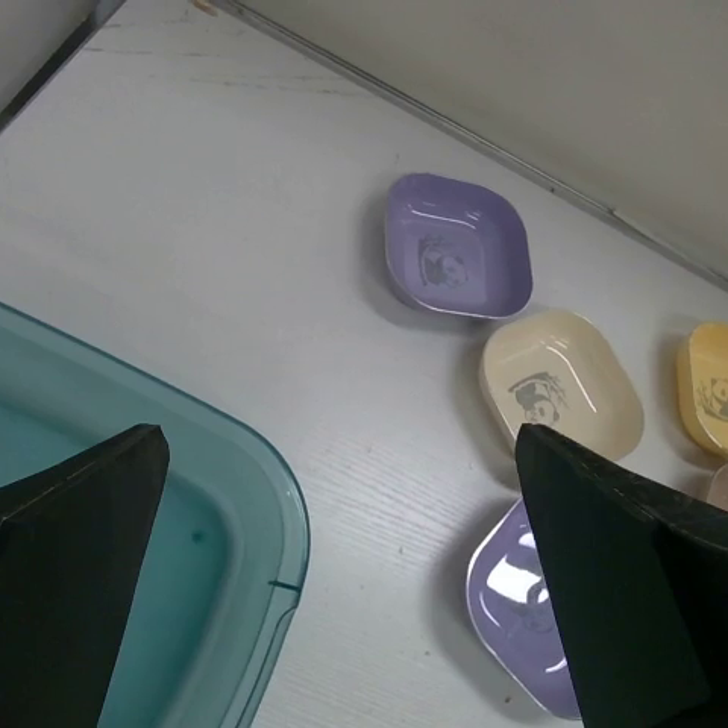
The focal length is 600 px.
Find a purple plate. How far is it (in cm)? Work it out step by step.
Location: (454, 234)
Endpoints: (387, 246), (527, 246)
Span in pixels = 527 − 387 = 140 px
Actual span ≈ 13.5 cm
Depth = focal length × actual span / span in pixels = 600 × 13.5 / 140 = 57.9 cm
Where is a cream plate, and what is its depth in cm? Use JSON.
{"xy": [551, 372], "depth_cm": 54.9}
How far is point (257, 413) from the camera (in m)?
0.446
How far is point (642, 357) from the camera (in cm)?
59.3
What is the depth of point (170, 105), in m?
0.526
